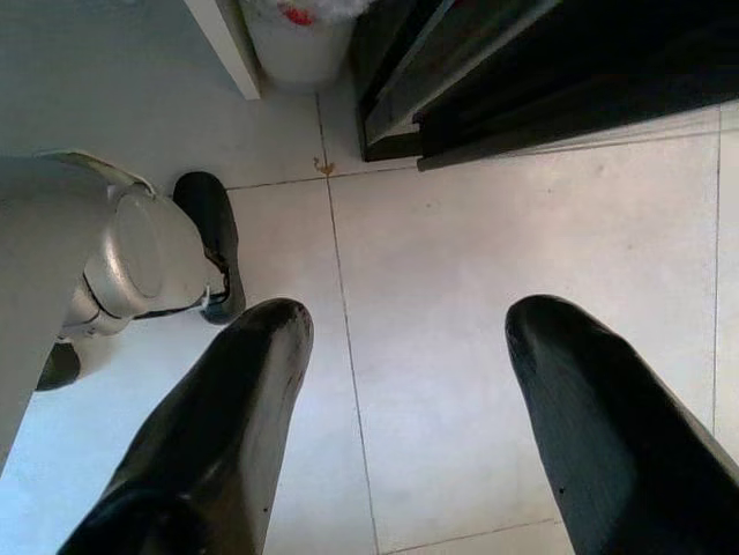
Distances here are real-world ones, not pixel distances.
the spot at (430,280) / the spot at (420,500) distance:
35.4 cm.
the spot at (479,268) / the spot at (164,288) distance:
49.6 cm.
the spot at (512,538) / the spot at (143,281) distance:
77.4 cm.
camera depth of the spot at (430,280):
67.7 cm.
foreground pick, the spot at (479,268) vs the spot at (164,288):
The spot at (164,288).
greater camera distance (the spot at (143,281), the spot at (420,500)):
The spot at (420,500).
